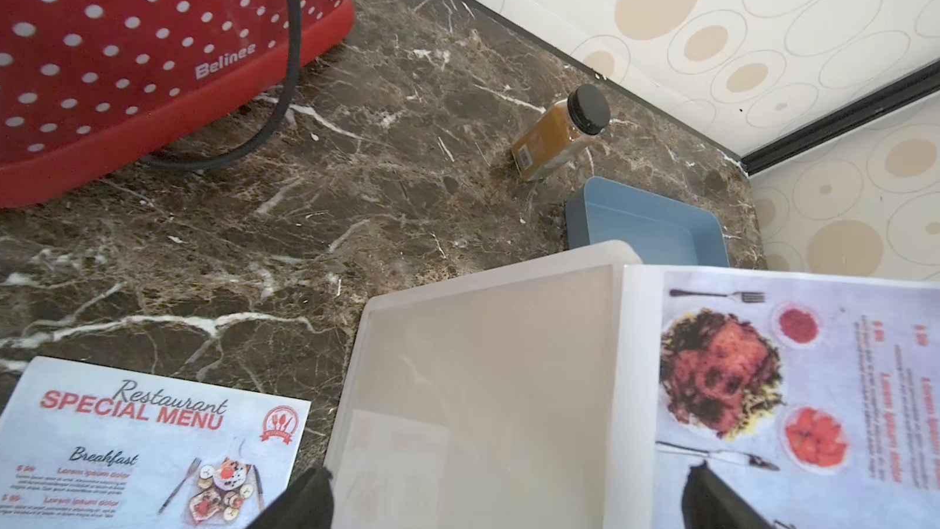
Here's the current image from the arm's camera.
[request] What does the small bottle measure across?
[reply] 46 mm
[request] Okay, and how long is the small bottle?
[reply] 108 mm
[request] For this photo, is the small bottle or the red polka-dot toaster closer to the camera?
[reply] The red polka-dot toaster
